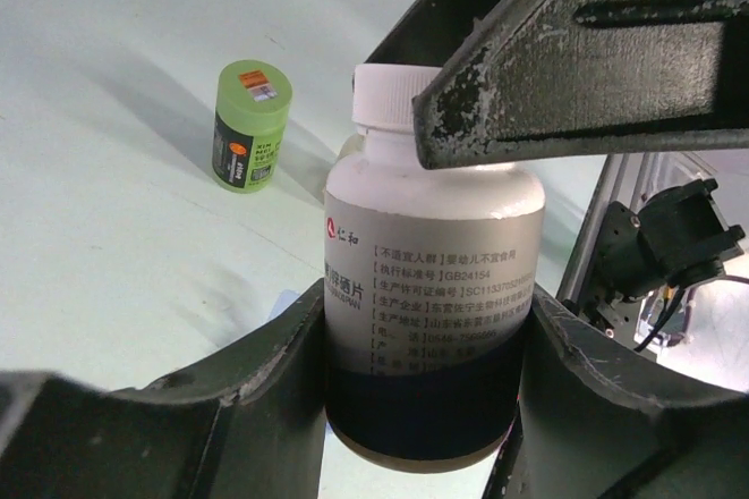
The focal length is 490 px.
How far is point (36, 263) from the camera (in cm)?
32.5
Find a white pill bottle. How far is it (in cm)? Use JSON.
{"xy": [434, 231], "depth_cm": 10.2}
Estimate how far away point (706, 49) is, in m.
0.087
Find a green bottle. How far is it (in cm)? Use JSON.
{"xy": [254, 96], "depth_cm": 33.3}
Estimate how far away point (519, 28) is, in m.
0.081
